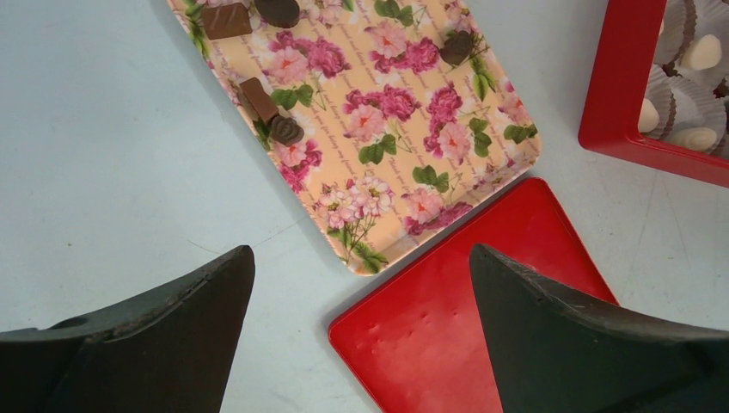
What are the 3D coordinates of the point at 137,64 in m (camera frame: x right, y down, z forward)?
(-0.187, -0.116, 0.299)

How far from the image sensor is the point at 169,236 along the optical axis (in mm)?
309

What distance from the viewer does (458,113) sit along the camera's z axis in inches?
13.34

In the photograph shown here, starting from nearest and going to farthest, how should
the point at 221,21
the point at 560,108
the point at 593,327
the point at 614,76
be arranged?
the point at 593,327
the point at 221,21
the point at 614,76
the point at 560,108

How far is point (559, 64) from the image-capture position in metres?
0.354

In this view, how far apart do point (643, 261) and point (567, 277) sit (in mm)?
89

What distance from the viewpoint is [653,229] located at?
379 mm

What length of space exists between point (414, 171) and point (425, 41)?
11.7 cm

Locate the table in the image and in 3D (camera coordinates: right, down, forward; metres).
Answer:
[103, 146], at (-0.215, -0.049, 0.299)

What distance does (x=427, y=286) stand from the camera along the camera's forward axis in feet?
1.127

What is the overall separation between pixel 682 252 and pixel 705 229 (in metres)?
0.036

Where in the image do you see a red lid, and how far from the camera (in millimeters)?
(447, 327), 348 millimeters

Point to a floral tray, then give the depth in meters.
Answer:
(403, 129), 0.331 meters

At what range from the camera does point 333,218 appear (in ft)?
1.073

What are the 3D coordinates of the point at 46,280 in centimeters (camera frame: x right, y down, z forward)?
(-26.0, 5.9, 29.8)

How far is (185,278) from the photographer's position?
0.105 m

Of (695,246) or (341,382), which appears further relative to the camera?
(695,246)

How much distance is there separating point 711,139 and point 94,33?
567mm

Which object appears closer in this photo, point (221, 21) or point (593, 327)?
point (593, 327)

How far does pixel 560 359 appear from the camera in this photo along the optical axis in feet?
0.264
